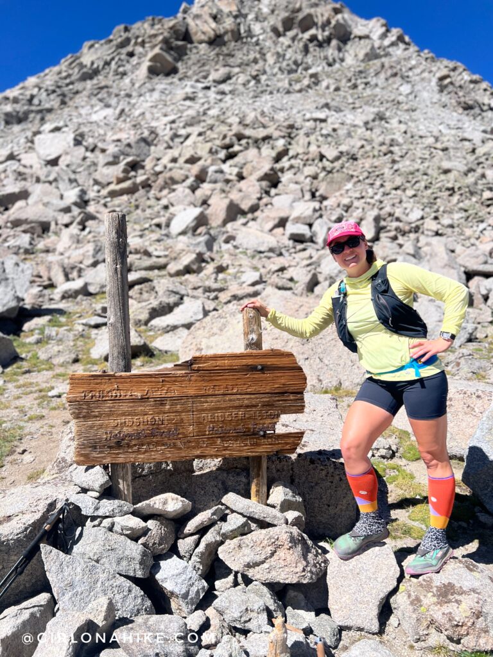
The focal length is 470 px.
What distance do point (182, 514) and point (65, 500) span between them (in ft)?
3.62

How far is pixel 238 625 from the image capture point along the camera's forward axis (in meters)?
3.91

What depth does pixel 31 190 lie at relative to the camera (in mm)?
23031

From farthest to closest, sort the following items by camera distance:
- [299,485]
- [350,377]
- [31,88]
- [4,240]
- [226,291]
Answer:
[31,88]
[4,240]
[226,291]
[350,377]
[299,485]

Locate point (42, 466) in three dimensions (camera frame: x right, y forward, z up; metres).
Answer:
(-2.81, 6.48, -1.89)

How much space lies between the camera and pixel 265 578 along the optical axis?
4.22 metres

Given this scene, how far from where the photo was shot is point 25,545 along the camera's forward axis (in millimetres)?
4121

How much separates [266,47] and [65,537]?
43.7 metres

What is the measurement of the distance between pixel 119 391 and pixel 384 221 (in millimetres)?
16082

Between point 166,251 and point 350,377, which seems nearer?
point 350,377

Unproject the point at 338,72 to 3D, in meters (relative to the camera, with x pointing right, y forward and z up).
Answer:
(6.89, 35.22, 19.17)

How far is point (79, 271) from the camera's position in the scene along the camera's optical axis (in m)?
15.8

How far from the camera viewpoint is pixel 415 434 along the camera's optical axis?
3885 millimetres

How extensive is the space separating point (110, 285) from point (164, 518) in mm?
2340

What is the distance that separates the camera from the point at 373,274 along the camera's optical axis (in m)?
3.93

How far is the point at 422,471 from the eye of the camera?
6.12 m

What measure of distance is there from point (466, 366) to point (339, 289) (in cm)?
609

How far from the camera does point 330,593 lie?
434 centimetres

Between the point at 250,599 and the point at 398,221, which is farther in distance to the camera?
the point at 398,221

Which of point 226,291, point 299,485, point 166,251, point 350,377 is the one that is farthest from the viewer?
point 166,251

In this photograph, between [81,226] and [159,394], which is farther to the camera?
[81,226]

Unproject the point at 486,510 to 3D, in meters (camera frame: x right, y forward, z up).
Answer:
(2.69, 5.28, -2.04)

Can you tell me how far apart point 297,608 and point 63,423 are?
16.9ft
